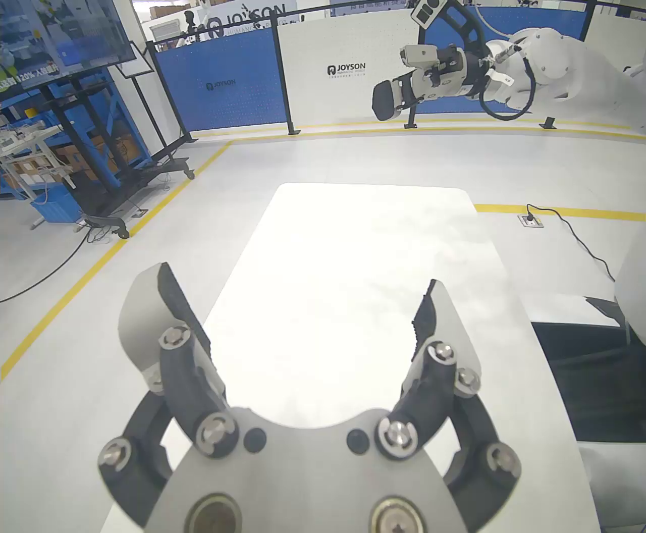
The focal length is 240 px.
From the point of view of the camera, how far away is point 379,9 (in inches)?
80.51

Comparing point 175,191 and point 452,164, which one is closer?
point 452,164

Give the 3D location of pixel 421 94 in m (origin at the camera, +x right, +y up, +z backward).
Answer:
(0.170, 0.268, -0.351)

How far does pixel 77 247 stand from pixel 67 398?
138.5cm

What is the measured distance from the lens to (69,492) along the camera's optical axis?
0.760 metres

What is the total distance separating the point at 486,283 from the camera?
478 millimetres

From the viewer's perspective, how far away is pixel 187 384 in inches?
2.64

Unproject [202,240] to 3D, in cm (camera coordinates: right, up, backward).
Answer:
(-75.8, 21.8, -170.4)

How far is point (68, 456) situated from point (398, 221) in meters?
1.493

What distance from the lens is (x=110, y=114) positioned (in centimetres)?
219.9

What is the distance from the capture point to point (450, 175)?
192.1cm

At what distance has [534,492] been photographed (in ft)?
0.834

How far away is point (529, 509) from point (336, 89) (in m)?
3.278

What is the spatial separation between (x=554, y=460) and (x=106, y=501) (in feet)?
4.132

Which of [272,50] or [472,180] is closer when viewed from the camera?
[472,180]

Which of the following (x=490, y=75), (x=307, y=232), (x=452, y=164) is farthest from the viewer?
(x=452, y=164)

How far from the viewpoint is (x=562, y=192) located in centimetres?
158.8

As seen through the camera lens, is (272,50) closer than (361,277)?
No

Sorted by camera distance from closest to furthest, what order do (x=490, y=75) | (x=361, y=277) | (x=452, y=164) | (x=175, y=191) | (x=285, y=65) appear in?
1. (x=490, y=75)
2. (x=361, y=277)
3. (x=452, y=164)
4. (x=175, y=191)
5. (x=285, y=65)

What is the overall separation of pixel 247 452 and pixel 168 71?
403.4 cm

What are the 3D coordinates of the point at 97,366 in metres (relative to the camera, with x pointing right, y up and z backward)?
(-1.030, -0.462, -1.114)

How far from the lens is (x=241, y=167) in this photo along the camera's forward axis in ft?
8.198

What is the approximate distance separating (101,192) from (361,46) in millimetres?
2755
